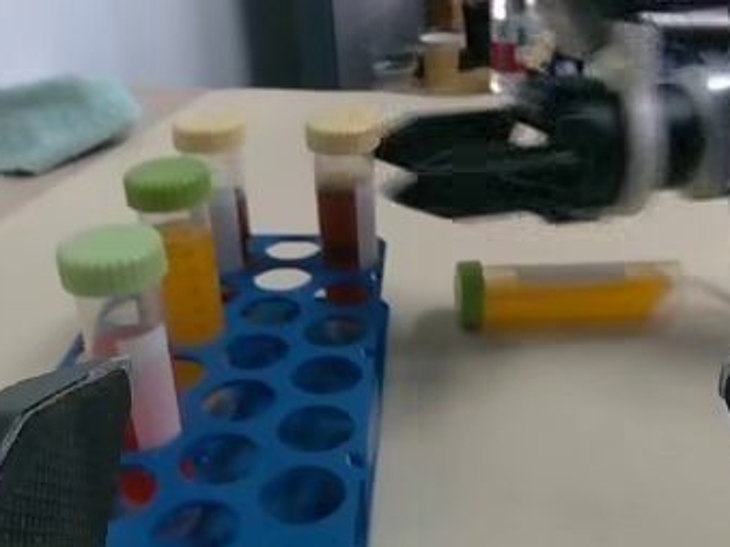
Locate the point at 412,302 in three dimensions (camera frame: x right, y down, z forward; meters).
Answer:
(0.027, 0.017, 0.476)

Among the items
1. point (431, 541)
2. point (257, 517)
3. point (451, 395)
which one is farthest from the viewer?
point (451, 395)

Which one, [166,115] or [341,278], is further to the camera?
[166,115]

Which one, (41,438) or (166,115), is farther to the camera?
(166,115)

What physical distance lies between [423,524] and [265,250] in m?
0.18

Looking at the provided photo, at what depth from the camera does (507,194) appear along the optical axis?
34.8 cm

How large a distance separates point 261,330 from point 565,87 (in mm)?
168

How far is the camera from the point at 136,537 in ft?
0.84

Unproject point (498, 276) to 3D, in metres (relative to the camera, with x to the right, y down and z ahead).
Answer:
(0.070, 0.003, 0.445)

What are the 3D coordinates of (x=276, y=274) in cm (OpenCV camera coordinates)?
(-4.4, 0.2, 43.2)

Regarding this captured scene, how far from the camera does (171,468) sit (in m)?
0.28

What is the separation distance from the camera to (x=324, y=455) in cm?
28.5

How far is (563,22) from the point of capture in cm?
38.0

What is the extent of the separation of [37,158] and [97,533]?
27.48 inches

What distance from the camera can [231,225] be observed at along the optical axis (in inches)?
16.33

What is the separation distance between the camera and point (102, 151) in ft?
2.54

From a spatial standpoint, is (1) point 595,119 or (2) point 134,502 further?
(1) point 595,119

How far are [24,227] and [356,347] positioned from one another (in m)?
0.37

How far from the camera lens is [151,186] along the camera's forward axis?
32.7cm

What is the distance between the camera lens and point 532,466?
1.129ft

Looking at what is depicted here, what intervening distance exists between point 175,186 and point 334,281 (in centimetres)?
10.7

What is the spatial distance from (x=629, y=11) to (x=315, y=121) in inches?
5.65

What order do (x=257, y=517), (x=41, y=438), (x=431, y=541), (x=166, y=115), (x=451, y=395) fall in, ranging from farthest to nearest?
(x=166, y=115) → (x=451, y=395) → (x=431, y=541) → (x=257, y=517) → (x=41, y=438)
